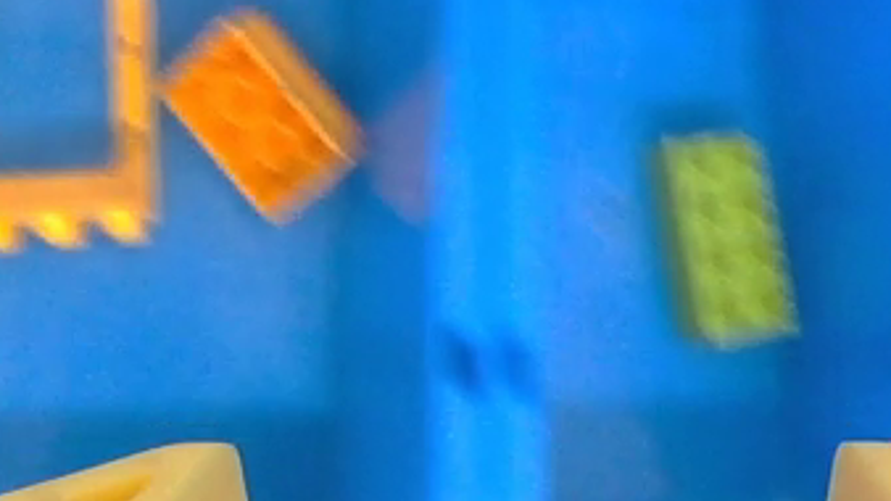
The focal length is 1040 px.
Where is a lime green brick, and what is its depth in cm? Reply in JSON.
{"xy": [723, 238], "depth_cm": 33.5}
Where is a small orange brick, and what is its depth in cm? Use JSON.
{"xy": [259, 112], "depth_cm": 28.7}
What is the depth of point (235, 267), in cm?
29.9
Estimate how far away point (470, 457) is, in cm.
20.3
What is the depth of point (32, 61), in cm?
29.2
